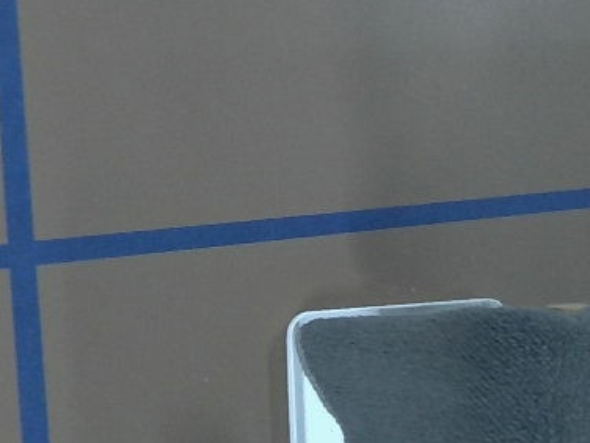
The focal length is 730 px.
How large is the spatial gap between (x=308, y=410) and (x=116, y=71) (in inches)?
6.61

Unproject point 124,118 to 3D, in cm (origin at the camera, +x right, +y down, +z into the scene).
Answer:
(-7.2, -4.4, 31.5)

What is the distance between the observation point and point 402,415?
0.749ft

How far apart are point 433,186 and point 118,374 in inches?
6.49

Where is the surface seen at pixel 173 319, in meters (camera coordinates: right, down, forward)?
(-0.051, 0.041, 0.313)

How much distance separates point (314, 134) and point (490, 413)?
0.166 meters

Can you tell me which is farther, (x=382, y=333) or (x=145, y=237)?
(x=145, y=237)

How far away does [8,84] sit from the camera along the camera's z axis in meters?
0.305

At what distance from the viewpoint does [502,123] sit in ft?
1.170

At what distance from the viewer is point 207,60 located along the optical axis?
1.066 ft

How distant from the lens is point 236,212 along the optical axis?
32.3cm

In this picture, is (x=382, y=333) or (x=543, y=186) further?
(x=543, y=186)

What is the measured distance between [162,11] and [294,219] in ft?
0.353

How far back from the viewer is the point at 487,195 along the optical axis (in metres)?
0.351

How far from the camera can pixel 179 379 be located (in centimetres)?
31.2

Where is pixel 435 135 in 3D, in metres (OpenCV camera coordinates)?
(0.068, -0.041, 0.348)

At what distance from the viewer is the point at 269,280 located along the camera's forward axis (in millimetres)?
323

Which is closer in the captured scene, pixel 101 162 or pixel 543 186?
pixel 101 162

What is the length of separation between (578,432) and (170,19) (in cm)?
23.3

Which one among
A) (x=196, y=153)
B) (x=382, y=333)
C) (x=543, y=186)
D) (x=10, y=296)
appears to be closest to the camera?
(x=382, y=333)

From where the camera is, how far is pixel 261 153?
327 mm

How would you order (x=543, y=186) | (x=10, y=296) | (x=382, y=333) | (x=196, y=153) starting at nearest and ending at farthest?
(x=382, y=333), (x=10, y=296), (x=196, y=153), (x=543, y=186)
